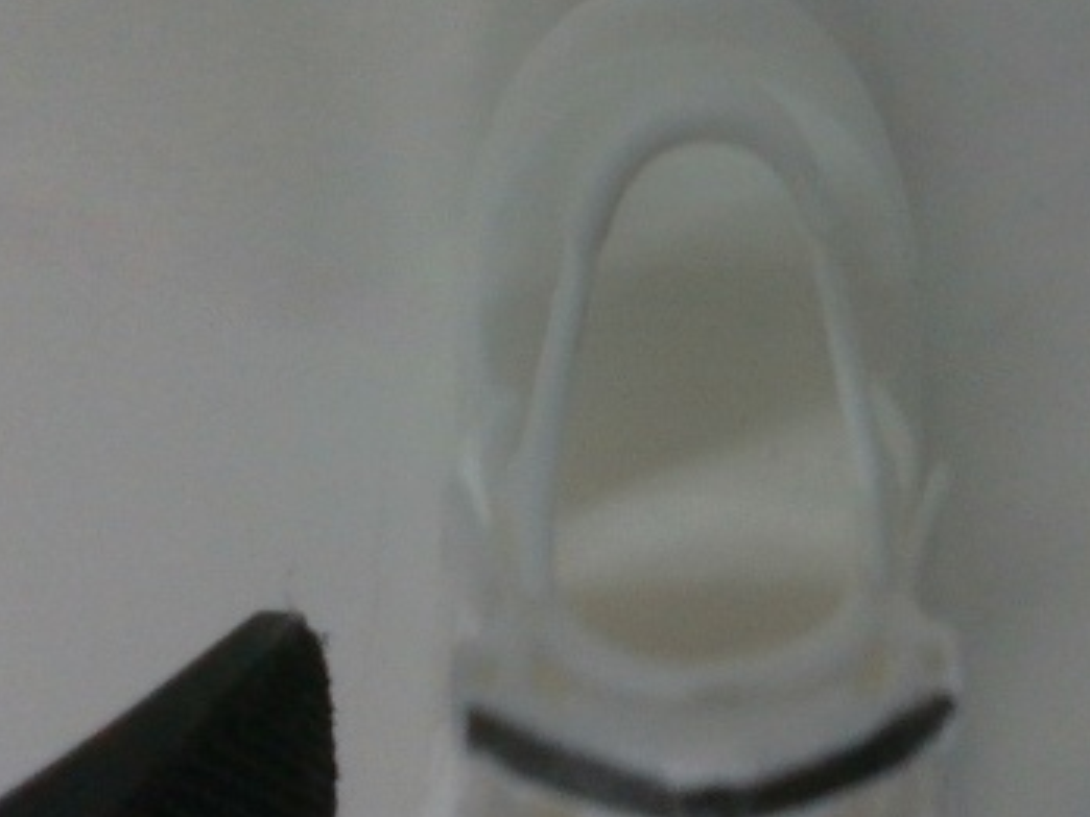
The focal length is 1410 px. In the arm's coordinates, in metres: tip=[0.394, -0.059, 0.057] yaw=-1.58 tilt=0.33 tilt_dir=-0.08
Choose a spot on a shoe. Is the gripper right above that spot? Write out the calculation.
Shoe: pixel (706, 671)
Where the gripper would land: (745, 713)
Gap right in the picture ≈ -0.003 m
Gap up in the picture ≈ 0.002 m
Picture right, in the arm's axes = (cos(yaw), sin(yaw)) = (cos(-1.58), sin(-1.58)) = (-0.009, -1.000)
Picture up, in the arm's axes = (-sin(yaw), cos(yaw)) = (1.000, -0.009)
Move = gap right × picture right + gap up × picture up = -0.003 × (-0.009, -1.000) + 0.002 × (1.000, -0.009) = (0.002, 0.003) m
Target = tip + move = (0.394, -0.059) + (0.002, 0.003) = (0.396, -0.056) m
Length of the move = √(0.002² + 0.003²) = 0.004 m
Lined up (within 0.02 m)? 0.004 < 0.02, so yes
